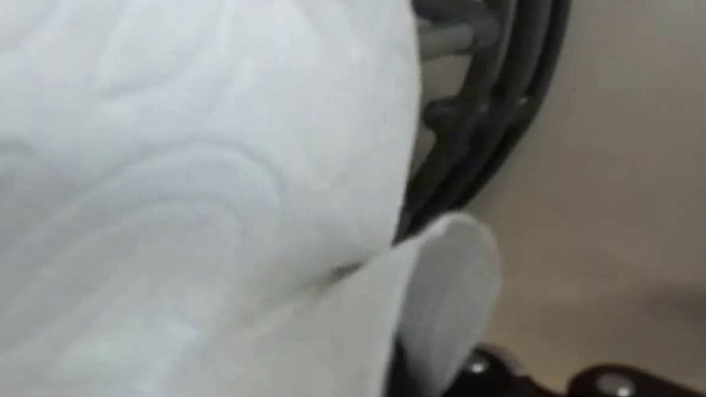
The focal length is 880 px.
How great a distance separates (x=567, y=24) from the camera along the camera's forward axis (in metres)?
0.21

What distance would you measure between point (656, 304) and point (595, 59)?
56 millimetres

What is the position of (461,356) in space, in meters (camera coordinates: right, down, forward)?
(0.015, 0.023, 0.132)

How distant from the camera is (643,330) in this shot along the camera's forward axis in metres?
0.21

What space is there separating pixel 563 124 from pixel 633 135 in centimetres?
1.5

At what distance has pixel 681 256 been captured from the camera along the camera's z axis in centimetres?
20.4

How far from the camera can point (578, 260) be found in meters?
0.21

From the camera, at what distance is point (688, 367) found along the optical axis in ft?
0.68

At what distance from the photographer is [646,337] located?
0.690 feet

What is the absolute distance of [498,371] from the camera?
0.13m

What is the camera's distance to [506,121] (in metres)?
0.21

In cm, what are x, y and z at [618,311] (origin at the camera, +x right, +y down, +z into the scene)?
(5.9, 2.6, 21.2)

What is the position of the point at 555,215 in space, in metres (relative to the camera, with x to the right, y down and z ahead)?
(0.046, 0.004, 0.216)

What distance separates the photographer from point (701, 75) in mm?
200
